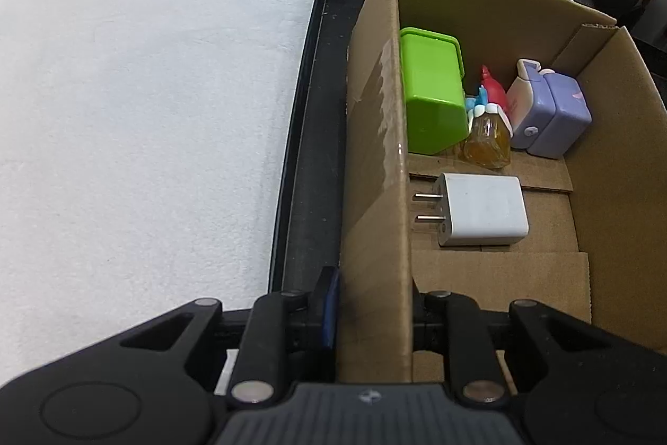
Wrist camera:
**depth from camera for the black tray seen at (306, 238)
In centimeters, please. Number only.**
20.1

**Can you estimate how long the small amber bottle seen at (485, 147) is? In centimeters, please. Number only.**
3.6

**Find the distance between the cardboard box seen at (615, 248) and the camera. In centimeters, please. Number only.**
19.5

